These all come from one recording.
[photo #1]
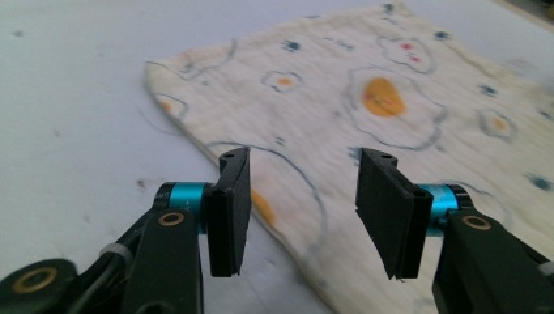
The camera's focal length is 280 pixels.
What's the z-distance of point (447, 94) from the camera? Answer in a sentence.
From the lens, point (447, 94) is about 24.0 cm away.
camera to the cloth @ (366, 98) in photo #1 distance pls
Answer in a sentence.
The distance from the camera to the cloth @ (366, 98) in photo #1 is 21.7 cm.
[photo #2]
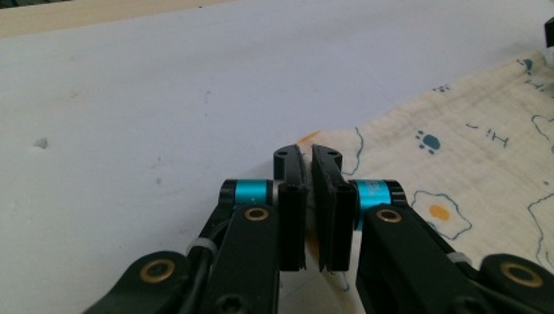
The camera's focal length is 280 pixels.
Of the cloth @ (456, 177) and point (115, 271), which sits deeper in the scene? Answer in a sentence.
Measured from the camera, the farther of the cloth @ (456, 177) and point (115, 271) is the cloth @ (456, 177).
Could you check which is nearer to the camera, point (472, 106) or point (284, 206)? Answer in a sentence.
In this photo, of point (472, 106) and point (284, 206), the one closer to the camera is point (284, 206).
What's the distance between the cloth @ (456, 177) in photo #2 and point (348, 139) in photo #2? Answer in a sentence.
The cloth @ (456, 177) in photo #2 and point (348, 139) in photo #2 are 6.3 cm apart.
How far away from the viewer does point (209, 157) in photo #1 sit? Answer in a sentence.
The camera is separated from point (209, 157) in photo #1 by 16.1 cm.
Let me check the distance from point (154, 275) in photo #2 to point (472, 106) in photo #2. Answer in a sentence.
The estimated distance from point (472, 106) in photo #2 to point (154, 275) in photo #2 is 22.2 cm.
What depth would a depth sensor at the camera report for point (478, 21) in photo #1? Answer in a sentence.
Looking through the camera, point (478, 21) in photo #1 is about 34.8 cm away.
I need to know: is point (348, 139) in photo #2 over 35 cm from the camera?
No.
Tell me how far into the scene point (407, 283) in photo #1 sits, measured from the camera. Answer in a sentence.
The camera is separated from point (407, 283) in photo #1 by 13.7 cm.
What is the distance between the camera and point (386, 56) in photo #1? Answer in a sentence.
Point (386, 56) in photo #1 has a depth from the camera of 26.0 cm.
